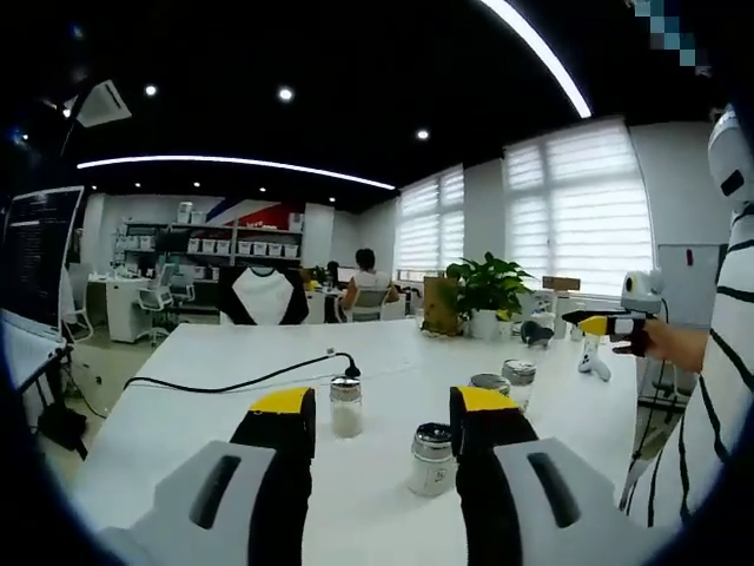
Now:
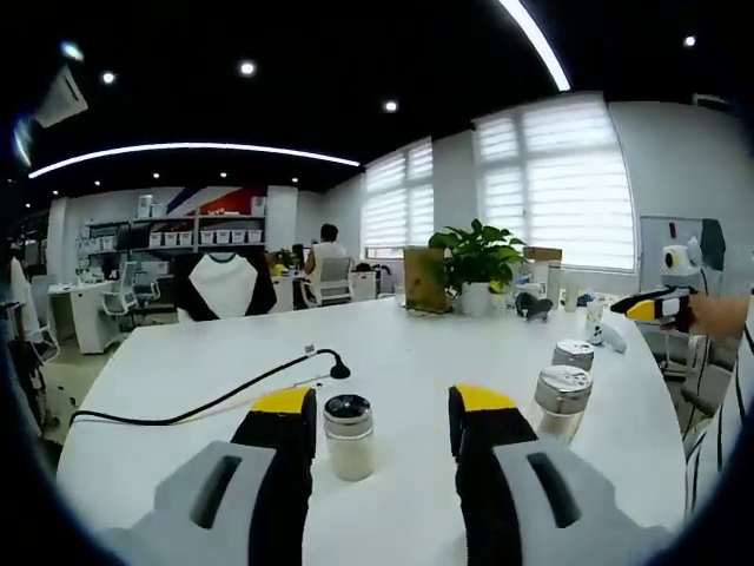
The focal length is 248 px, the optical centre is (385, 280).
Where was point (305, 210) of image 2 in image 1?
[341, 229]
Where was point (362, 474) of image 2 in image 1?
[350, 433]
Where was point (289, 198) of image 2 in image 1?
[325, 217]
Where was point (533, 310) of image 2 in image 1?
[534, 337]
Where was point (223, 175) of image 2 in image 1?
[262, 189]
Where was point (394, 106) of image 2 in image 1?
[425, 135]
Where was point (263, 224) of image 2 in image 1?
[299, 240]
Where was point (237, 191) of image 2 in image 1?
[275, 206]
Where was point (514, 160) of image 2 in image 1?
[539, 189]
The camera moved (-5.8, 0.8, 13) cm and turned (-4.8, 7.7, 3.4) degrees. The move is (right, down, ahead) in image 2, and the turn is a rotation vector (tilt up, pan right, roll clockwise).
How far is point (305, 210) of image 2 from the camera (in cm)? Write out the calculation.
Match in image 1: (341, 229)
Lens distortion: small
Without the rotation = (341, 229) rotated by (4.8, -7.7, -3.4) degrees = (300, 209)
Parallax in x = 300 - 305 = -5 px, too small to triangulate
Depth by eye: about 516.3 cm
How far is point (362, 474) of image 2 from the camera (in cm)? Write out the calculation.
Match in image 1: (350, 433)
Lens distortion: too large to triangulate
Depth by eye: about 19.0 cm
